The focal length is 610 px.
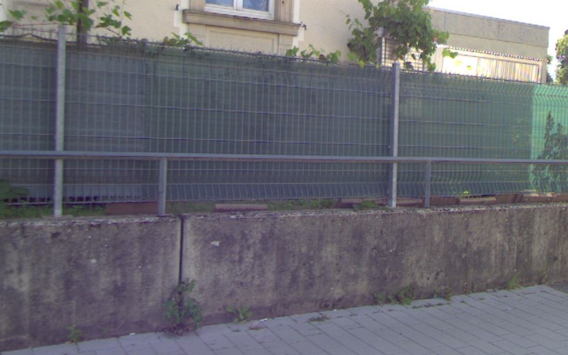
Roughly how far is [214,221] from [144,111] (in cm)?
84

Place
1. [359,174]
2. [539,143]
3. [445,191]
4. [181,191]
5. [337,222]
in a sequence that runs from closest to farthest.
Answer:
1. [181,191]
2. [337,222]
3. [359,174]
4. [445,191]
5. [539,143]

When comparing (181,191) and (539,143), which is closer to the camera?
(181,191)

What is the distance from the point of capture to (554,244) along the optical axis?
565 centimetres

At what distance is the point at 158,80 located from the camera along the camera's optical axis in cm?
408

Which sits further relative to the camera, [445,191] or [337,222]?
[445,191]

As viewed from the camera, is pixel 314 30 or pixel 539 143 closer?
pixel 539 143

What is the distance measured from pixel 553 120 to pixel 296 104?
2.84 meters

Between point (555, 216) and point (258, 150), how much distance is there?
121 inches

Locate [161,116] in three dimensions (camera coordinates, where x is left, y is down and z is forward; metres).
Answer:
(0.81, -0.39, 4.13)

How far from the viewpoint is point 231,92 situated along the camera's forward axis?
438 centimetres

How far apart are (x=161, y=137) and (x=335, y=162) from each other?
4.46 ft

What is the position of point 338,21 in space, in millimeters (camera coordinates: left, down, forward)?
(-767, -2075, 8335)

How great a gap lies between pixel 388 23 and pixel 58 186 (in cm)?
523

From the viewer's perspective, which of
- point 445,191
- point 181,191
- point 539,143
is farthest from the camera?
point 539,143

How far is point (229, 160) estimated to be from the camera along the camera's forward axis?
4393mm

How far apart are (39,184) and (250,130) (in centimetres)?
142

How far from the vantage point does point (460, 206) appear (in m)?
5.12

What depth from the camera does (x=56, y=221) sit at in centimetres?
369

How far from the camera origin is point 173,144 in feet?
13.6

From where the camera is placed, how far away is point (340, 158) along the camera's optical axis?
15.6 feet

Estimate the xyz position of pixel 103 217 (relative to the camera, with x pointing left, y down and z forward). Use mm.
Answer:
(1094, 229, 3832)

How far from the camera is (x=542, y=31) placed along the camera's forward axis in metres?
28.7
